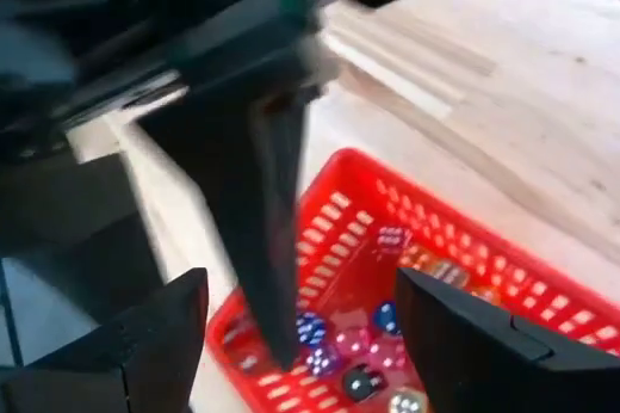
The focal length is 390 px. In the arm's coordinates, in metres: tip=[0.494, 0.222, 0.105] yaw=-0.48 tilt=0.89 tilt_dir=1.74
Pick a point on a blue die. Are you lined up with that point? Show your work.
Blue die: at (385, 315)
Going straight down, the gripper lands at: (307, 280)
Offset right in the image ≈ -0.012 m (measured parallel to the ground, though from here the point appears right of the landing spot)
Offset up in the image ≈ -0.004 m
Image right, in the arm's axes = (cos(yaw), sin(yaw)) = (cos(-0.48), sin(-0.48)) = (0.887, -0.462)
Image up, in the arm's axes = (-sin(yaw), cos(yaw)) = (0.462, 0.887)
Move = offset right * image right + offset up * image up = -0.012 * (0.887, -0.462) + (-0.004) * (0.462, 0.887) = (-0.012, 0.002) m
Target = tip + move = (0.494, 0.222) + (-0.012, 0.002) = (0.482, 0.224) m
Distance to move = sqrt((-0.012)^2 + 0.002^2) = 0.012 m
Lined up (within 0.02 m)? 0.012 < 0.02, so yes
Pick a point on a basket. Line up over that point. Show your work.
Basket: at (359, 201)
Going straight down, the gripper lands at: (307, 280)
Offset right in the image ≈ -0.015 m (measured parallel to the ground, though from here the point appears right of the landing spot)
Offset up in the image ≈ 0.049 m
Image right, in the arm's axes = (cos(yaw), sin(yaw)) = (cos(-0.48), sin(-0.48)) = (0.887, -0.462)
Image up, in the arm's axes = (-sin(yaw), cos(yaw)) = (0.462, 0.887)
Move = offset right * image right + offset up * image up = -0.015 * (0.887, -0.462) + 0.049 * (0.462, 0.887) = (0.009, 0.050) m
Target = tip + move = (0.494, 0.222) + (0.009, 0.050) = (0.503, 0.272) m
Distance to move = sqrt(0.009^2 + 0.050^2) = 0.051 m
Lined up before moving (within 0.02 m)? 0.051 >= 0.02, so no
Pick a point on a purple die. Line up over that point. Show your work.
Purple die: at (322, 362)
Going straight down, the gripper lands at: (307, 280)
Offset right in the image ≈ -0.046 m (measured parallel to the ground, though from here the point appears right of the landing spot)
Offset up in the image ≈ -0.026 m
Image right, in the arm's axes = (cos(yaw), sin(yaw)) = (cos(-0.48), sin(-0.48)) = (0.887, -0.462)
Image up, in the arm's axes = (-sin(yaw), cos(yaw)) = (0.462, 0.887)
Move = offset right * image right + offset up * image up = -0.046 * (0.887, -0.462) + (-0.026) * (0.462, 0.887) = (-0.053, -0.002) m
Target = tip + move = (0.494, 0.222) + (-0.053, -0.002) = (0.441, 0.220) m
Distance to move = sqrt((-0.053)^2 + (-0.002)^2) = 0.053 m
Lined up before moving (within 0.02 m)? 0.053 >= 0.02, so no
